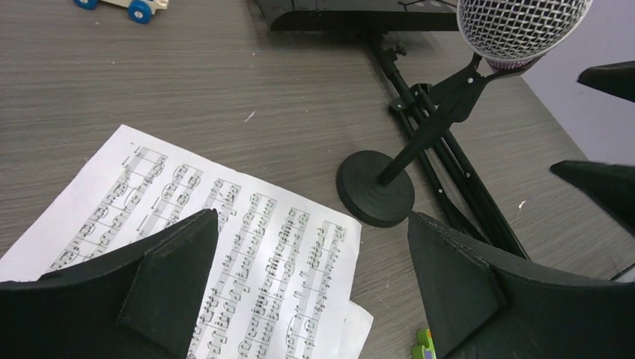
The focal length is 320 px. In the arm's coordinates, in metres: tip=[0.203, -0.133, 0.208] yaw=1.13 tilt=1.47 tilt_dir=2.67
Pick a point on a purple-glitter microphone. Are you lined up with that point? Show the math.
Purple-glitter microphone: at (512, 29)
Spot straight below the gripper: (245, 308)
Error right in the picture ≈ 0.111 m
Error up in the picture ≈ 0.122 m
Picture right, in the arm's axes = (cos(yaw), sin(yaw)) = (cos(1.13), sin(1.13)) = (0.427, 0.904)
Picture up, in the arm's axes = (-sin(yaw), cos(yaw)) = (-0.904, 0.427)
Move = error right × picture right + error up × picture up = 0.111 × (0.427, 0.904) + 0.122 × (-0.904, 0.427) = (-0.063, 0.152) m
New position = tip + move = (0.203, -0.133) + (-0.063, 0.152) = (0.140, 0.019) m
Length of the move = √((-0.063)² + 0.152²) = 0.165 m
Lined up (within 0.02 m)? 0.165 ≥ 0.02, so no
